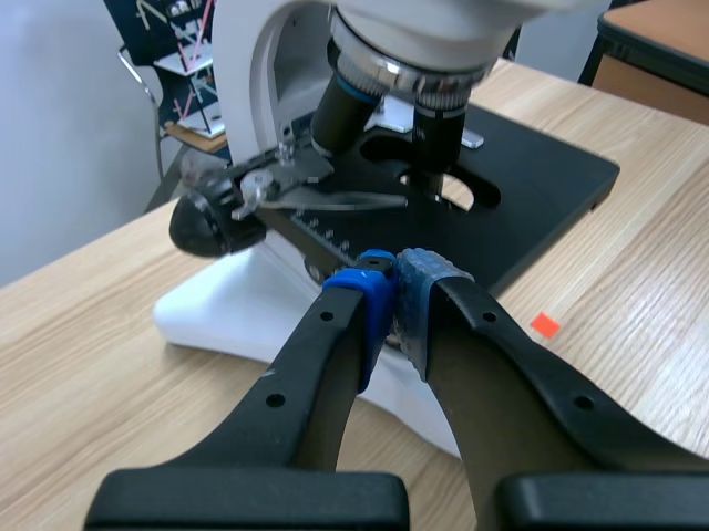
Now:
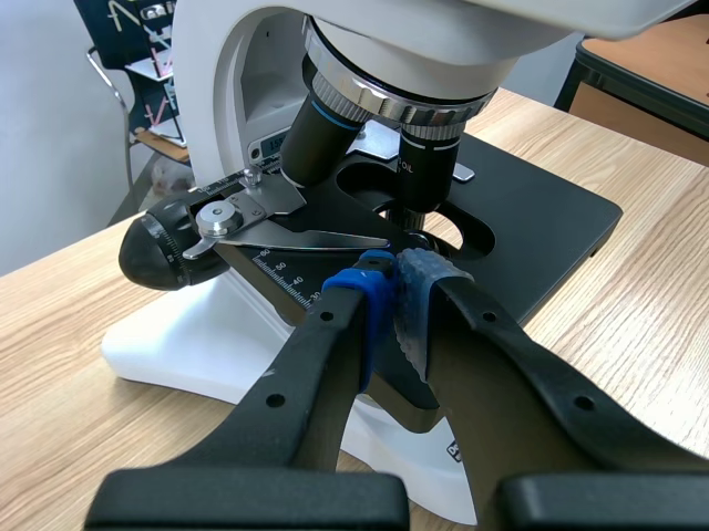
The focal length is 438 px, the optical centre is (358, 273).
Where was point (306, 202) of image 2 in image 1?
[333, 170]
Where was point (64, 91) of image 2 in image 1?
[97, 89]
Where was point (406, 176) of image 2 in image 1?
[420, 143]
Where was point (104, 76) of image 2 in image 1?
[134, 73]
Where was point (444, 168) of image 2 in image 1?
[454, 133]
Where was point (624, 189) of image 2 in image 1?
[644, 159]
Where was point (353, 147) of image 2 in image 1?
[373, 121]
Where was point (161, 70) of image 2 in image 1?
[187, 64]
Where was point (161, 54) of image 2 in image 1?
[186, 49]
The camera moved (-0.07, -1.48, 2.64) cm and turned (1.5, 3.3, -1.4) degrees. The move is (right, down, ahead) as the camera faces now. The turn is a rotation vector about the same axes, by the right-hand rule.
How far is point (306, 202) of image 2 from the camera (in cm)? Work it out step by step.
Same point in image 1: (333, 170)
Lens distortion: small
Corrected for the turn = (333, 170) rotated by (-1.5, -3.3, 1.4) degrees = (310, 181)
Shift in y = 181 - 202 = -21 px
Pixels from centre = 181 - 273 = -92 px
Depth = (focal length × move down - pixels from centre × move ahead) / shift = (438 × (-1.48) - (-92) × 2.64) / (-21) = (-648.24 - (-242.88)) / (-21) = -405.36 / (-21) = 19.3 cm
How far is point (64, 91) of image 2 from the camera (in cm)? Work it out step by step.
Same point in image 1: (97, 89)
Lens distortion: small
Corrected for the turn = (97, 89) rotated by (-1.5, -3.3, 1.4) degrees = (69, 89)
Shift in x = 69 - 64 = 5 px, too small to triangulate
Depth ≈ 120.8 cm
